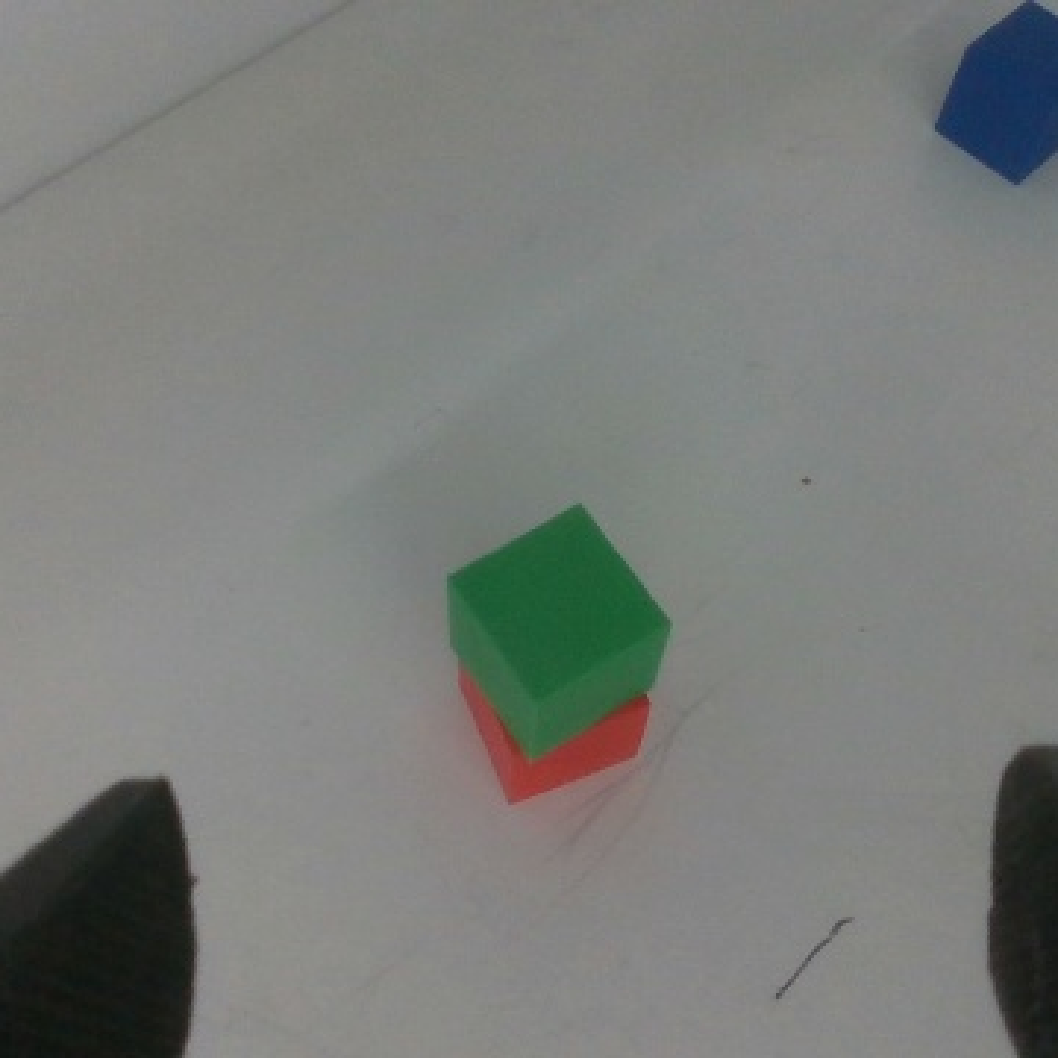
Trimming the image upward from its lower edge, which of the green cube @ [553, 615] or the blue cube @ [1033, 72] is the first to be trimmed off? the green cube
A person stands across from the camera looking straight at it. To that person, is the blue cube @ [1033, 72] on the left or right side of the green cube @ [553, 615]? left
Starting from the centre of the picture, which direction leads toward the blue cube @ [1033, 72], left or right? right
